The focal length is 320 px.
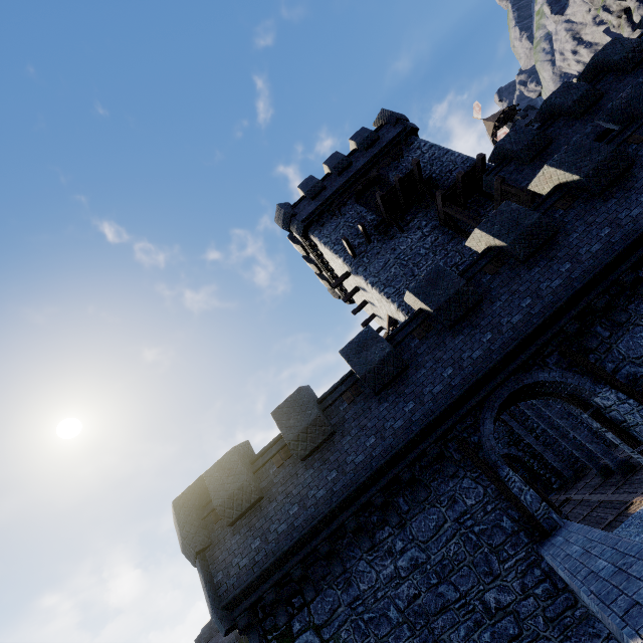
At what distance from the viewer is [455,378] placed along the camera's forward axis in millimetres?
9125

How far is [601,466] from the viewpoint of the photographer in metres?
14.1

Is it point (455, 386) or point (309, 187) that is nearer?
point (455, 386)

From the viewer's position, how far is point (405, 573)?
8055mm

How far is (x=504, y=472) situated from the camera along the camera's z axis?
8023 mm

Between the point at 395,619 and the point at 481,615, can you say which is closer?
the point at 481,615

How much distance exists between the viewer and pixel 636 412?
743 cm

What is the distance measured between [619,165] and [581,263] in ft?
11.1

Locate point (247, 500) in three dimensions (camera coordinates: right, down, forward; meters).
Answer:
(-2.24, 5.43, 9.73)

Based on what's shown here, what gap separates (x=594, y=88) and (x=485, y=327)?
1371 centimetres

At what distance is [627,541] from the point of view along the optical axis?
4070 millimetres

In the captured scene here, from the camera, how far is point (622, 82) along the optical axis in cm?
1433

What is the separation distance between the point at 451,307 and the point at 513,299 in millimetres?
1755

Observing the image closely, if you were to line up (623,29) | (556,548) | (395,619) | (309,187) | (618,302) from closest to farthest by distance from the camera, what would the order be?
(556,548) < (395,619) < (618,302) < (309,187) < (623,29)

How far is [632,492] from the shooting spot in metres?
9.91

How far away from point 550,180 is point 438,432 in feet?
29.6

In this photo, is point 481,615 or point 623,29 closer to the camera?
point 481,615

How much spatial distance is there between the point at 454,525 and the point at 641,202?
1033cm

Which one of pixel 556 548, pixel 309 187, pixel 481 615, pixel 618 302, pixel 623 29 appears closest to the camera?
pixel 556 548

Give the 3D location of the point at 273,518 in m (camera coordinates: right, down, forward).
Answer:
(-1.41, 5.83, 9.50)

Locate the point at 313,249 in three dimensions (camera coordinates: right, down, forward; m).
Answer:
(-0.55, -5.28, 23.62)

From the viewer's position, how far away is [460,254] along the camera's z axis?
1648 cm

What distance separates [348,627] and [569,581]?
6107 mm
